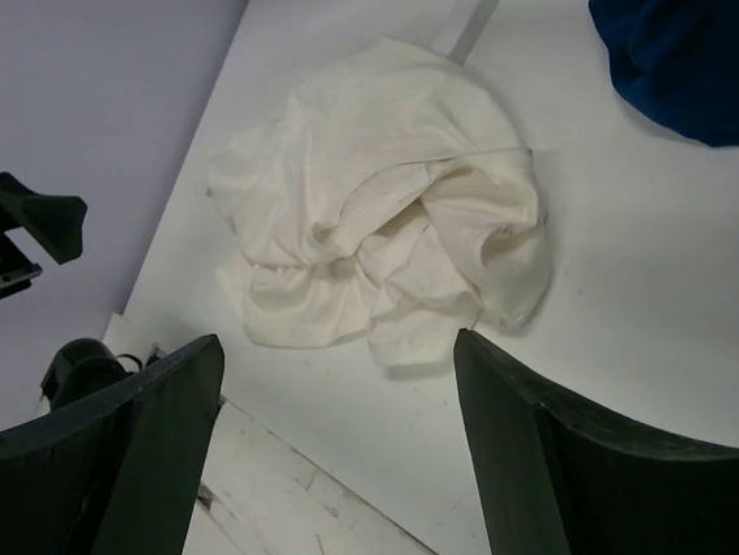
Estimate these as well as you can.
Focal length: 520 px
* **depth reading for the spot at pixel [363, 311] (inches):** 17.9
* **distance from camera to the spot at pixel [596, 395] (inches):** 12.2
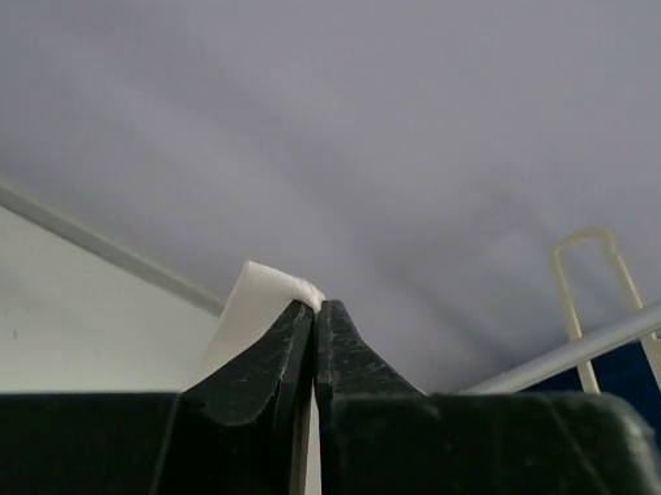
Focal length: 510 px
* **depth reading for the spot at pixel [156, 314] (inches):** 24.8
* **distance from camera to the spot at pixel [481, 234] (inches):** 24.6
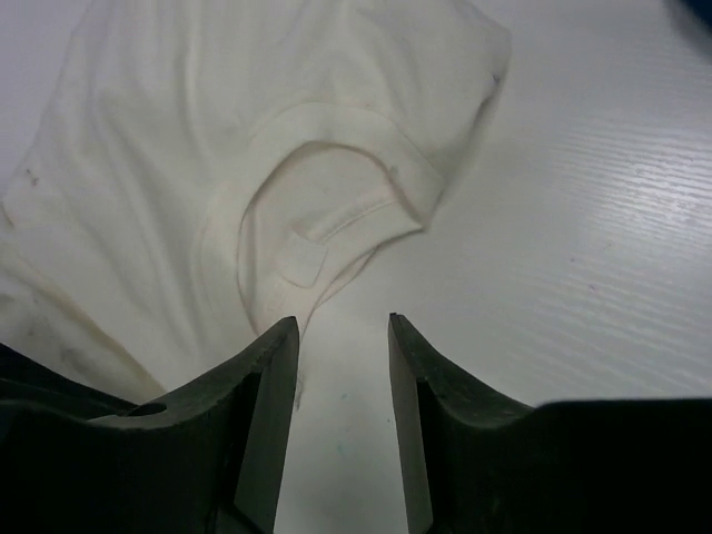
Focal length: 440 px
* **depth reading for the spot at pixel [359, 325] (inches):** 9.8
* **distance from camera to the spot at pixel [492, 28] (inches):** 9.3
